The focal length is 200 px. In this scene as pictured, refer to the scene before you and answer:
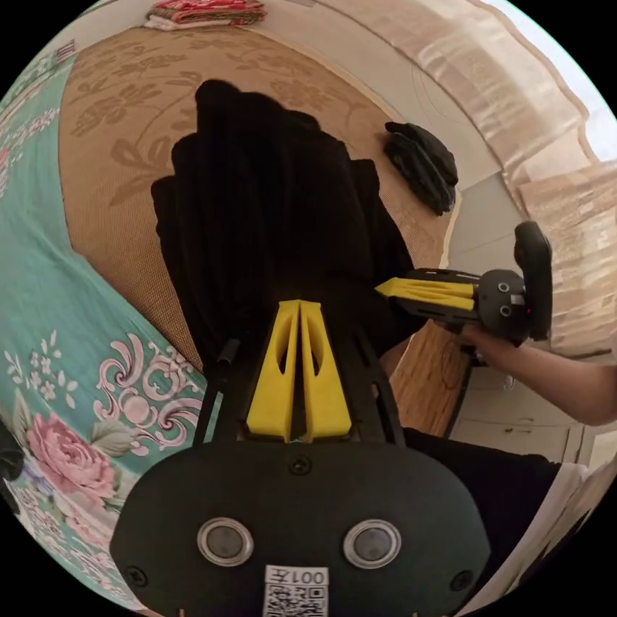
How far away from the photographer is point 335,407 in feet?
0.228

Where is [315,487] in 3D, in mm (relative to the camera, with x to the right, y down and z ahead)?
(2, 47, 41)

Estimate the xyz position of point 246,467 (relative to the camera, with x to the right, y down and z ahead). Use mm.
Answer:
(-17, 44, 45)

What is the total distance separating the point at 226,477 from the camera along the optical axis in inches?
1.64

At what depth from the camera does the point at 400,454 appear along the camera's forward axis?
4.8 cm

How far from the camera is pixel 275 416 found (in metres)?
0.066

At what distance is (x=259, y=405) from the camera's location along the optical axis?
69 mm

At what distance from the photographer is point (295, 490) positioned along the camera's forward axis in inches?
1.60

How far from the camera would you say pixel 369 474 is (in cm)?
4.4

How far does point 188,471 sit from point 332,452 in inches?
1.66

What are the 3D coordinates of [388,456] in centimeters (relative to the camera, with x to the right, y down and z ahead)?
(2.3, 4.3, 4.7)

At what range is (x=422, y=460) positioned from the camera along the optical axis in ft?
0.150

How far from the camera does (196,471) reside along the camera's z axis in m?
0.041

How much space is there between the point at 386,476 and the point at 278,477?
30mm
